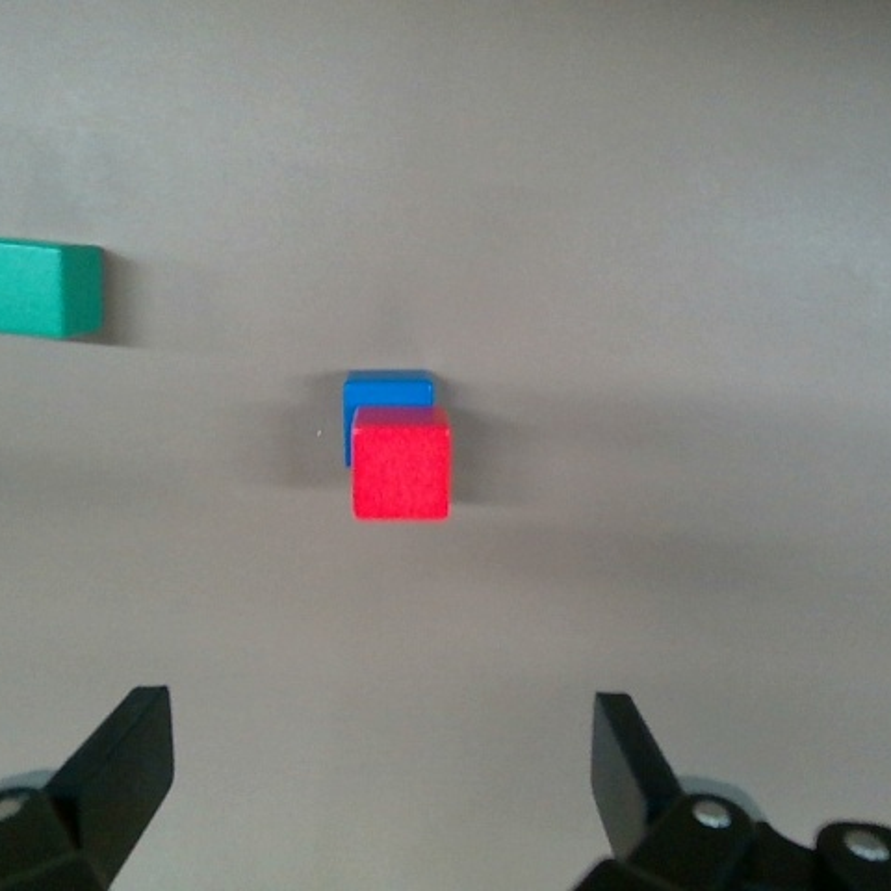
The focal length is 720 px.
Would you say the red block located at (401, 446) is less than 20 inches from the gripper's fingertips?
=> Yes.
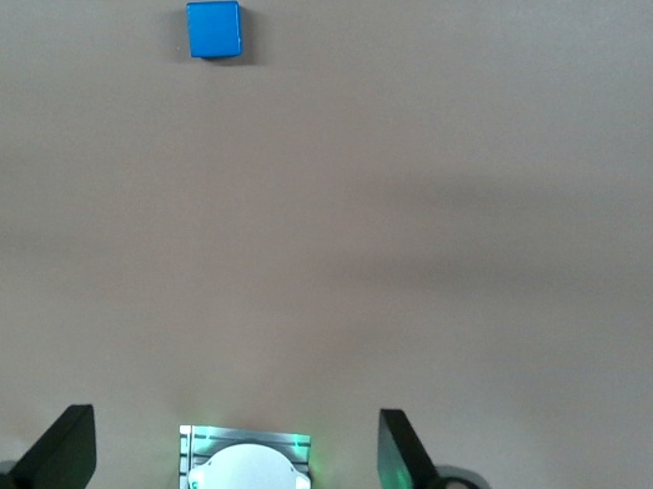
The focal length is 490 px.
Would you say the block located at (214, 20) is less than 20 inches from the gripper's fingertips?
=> Yes.
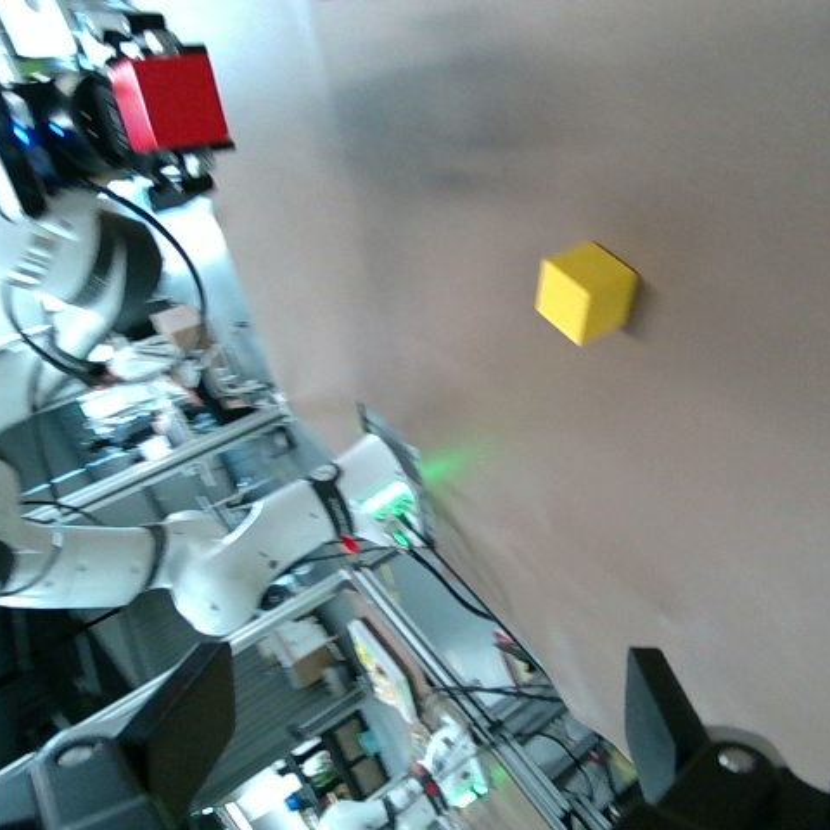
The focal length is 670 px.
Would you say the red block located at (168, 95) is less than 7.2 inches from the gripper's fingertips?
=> No.
